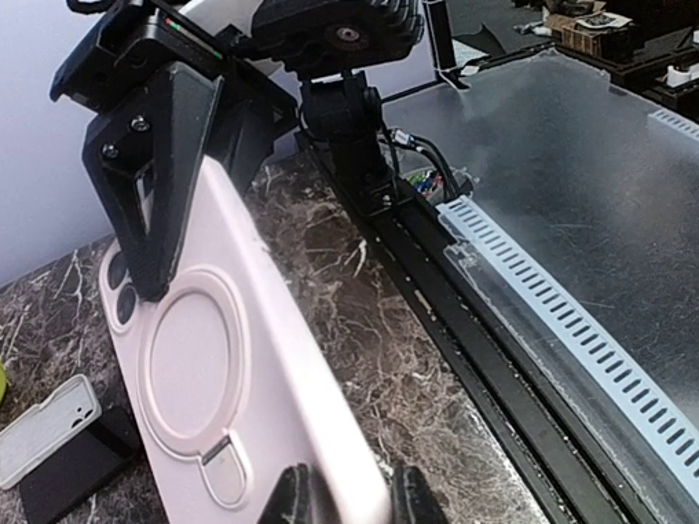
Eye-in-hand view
* **the black phone at [101, 451] left or right of hand:** Left
* **the white case at [238, 400] left or right of hand:** Left
* **the white case at [238, 400] forward offset from the jaw tips along the tool axis:** 24 millimetres
